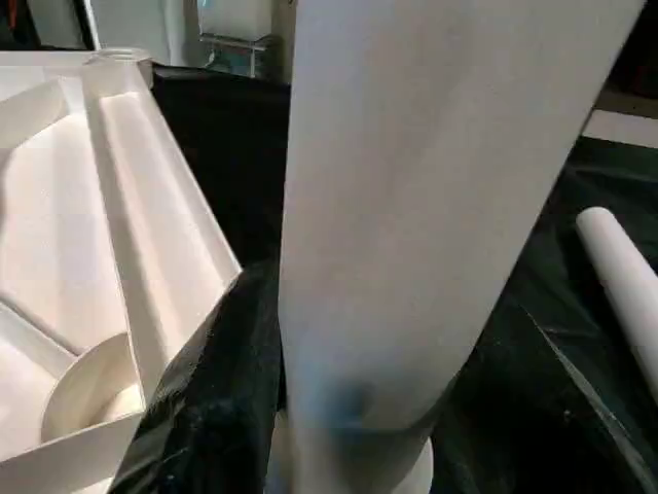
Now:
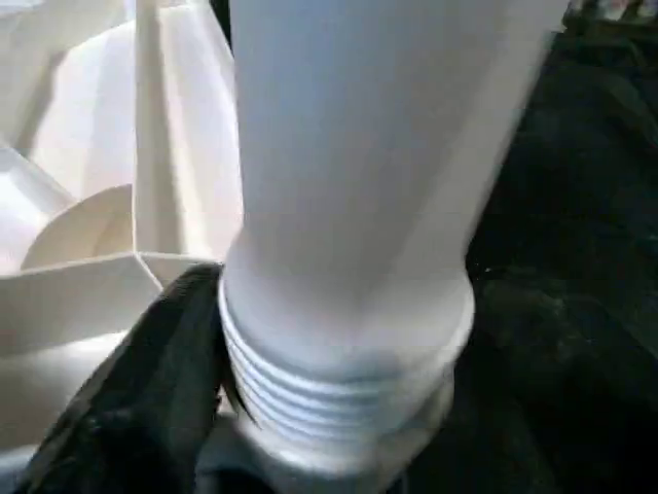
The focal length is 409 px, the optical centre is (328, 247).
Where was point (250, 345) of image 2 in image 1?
out of view
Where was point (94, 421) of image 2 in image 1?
on the gripper
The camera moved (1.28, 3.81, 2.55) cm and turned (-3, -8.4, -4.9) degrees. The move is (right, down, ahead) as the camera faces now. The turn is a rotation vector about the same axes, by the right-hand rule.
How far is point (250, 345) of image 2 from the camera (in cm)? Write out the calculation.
Match in image 1: out of view, so can't triangulate
Depth ≈ 7.0 cm
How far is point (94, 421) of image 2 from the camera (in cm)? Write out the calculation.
Match in image 1: it moves with the camera, so can't triangulate
Depth ≈ 5.6 cm
